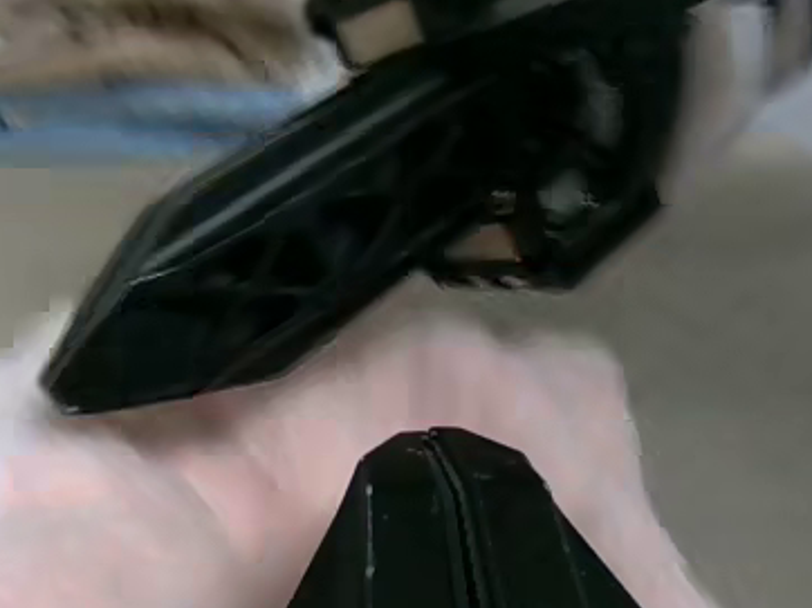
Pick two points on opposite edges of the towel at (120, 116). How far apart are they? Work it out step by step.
Physical size ~ 2.8 cm
Opposite edges: (119, 86), (122, 158)
Size in pixels = sqrt((122 - 119)**2 + (158 - 86)**2) = 72 px
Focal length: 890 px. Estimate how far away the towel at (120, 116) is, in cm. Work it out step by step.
Distance = focal length * physical size / size in pixels = 890 * 2.8 / 72 = 34.6 cm
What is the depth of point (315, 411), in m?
0.136
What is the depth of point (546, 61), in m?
0.131
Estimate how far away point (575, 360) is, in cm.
16.6
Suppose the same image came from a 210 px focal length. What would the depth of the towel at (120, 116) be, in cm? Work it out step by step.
Distance = focal length * physical size / size in pixels = 210 * 2.8 / 72 = 8.2 cm
